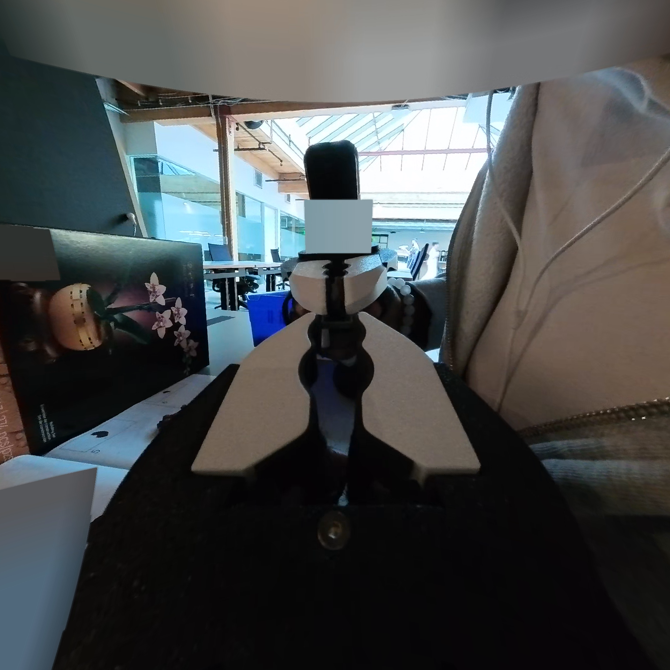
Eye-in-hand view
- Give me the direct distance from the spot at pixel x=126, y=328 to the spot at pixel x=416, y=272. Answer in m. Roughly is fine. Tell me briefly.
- Just about 2.53 m.
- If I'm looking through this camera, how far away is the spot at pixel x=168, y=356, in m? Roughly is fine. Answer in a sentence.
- It's roughly 0.37 m from the lens.
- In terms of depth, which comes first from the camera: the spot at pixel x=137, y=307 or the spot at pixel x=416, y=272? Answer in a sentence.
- The spot at pixel x=137, y=307 sits closer.
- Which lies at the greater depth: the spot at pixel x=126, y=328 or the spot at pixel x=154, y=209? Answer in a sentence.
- It would be the spot at pixel x=154, y=209.
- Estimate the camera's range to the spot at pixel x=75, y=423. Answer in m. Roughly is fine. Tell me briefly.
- Around 0.27 m.
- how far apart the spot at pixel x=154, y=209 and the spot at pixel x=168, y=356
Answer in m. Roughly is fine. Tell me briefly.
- Around 5.41 m, point to point.
